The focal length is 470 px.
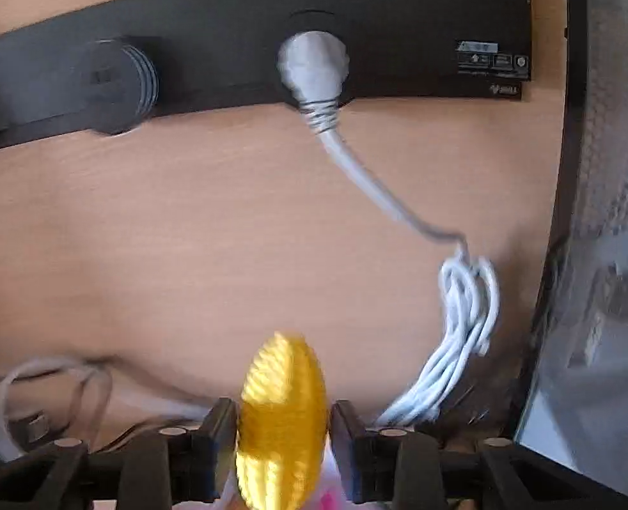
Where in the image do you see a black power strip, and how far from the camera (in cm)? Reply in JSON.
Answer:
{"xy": [210, 57], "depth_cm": 26.6}

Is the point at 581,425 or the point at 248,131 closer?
the point at 581,425

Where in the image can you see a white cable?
[460, 314]

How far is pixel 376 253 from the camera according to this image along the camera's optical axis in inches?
13.30

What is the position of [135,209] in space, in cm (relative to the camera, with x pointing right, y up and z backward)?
(-12.9, 3.5, -33.0)

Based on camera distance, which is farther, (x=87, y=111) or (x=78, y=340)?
(x=78, y=340)

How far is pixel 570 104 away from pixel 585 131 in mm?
16

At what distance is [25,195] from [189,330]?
17.5 centimetres

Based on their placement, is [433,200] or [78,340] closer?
[433,200]

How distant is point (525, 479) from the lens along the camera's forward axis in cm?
7.5

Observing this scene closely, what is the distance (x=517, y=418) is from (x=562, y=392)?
0.046 m

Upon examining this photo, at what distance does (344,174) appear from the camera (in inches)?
12.38

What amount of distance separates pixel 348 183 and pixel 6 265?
295 millimetres

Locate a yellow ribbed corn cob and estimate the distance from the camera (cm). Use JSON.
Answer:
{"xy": [282, 427], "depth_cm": 11.6}

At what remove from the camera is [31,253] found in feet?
1.138

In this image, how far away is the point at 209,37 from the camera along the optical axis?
26.0 centimetres

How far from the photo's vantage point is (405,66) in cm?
26.4

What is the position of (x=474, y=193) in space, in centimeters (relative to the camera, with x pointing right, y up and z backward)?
(11.1, 4.4, -31.5)

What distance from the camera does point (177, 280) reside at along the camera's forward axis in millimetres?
355

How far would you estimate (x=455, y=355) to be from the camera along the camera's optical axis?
12.84 inches
